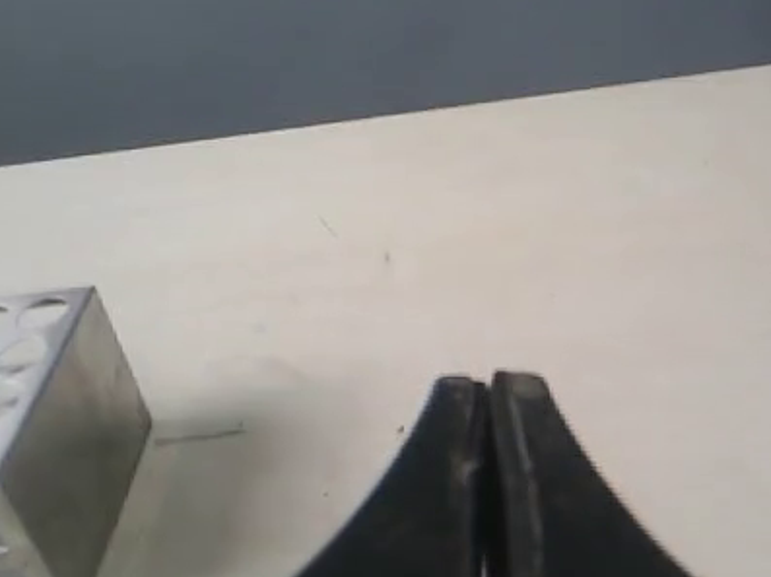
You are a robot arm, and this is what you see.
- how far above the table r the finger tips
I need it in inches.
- 9.3 inches
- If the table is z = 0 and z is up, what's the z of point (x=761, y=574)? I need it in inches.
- 0.0 inches
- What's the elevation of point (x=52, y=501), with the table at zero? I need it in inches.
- 1.8 inches
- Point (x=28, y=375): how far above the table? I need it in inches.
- 3.3 inches
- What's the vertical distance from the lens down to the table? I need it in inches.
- 12.9 inches
